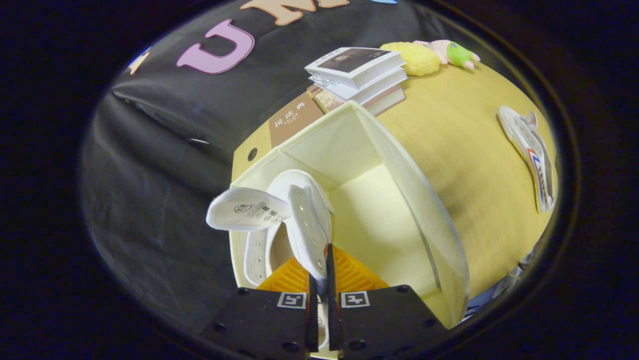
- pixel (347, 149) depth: 8.1in
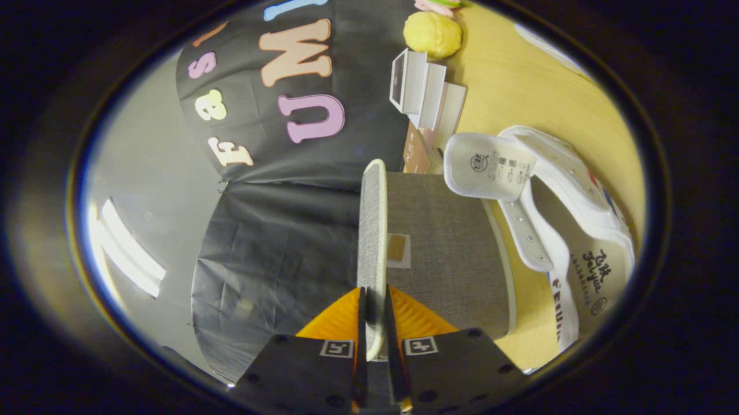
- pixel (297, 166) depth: 40.2in
